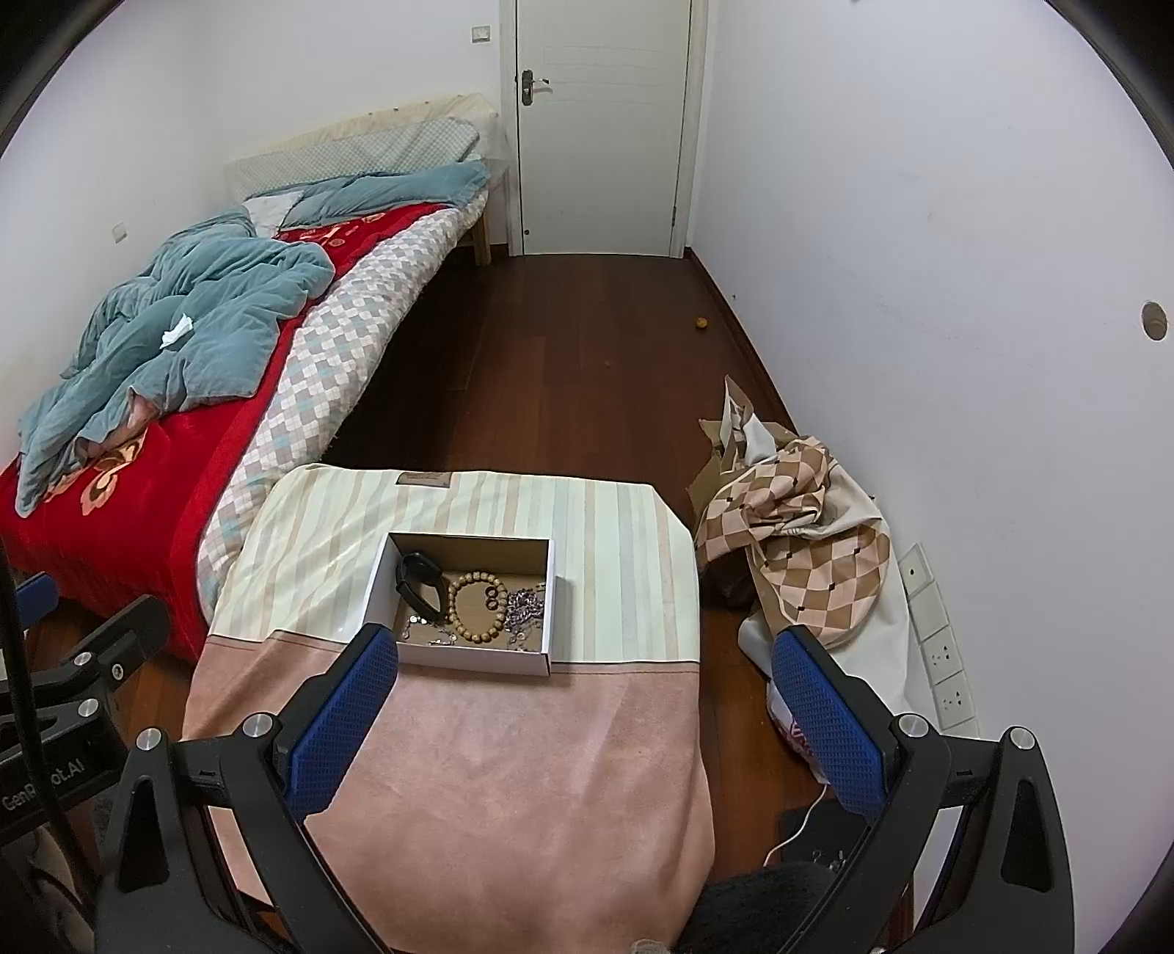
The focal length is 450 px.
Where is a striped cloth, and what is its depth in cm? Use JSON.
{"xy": [625, 604], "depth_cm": 47.1}
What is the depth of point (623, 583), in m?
0.49
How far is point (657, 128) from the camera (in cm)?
158.6
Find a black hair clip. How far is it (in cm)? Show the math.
Position in the image: (417, 571)
Edges: (400, 559), (447, 610)
Apparent size = sqrt((447 - 400)^2 + (610 - 559)^2) = 69 px
Real size: about 7.3 cm
Distance from the camera = focal length * real size / apparent size = 450 * 7.3 / 69 = 47.6 cm
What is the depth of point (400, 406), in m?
1.34
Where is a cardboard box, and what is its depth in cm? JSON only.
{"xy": [523, 561], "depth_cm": 46.9}
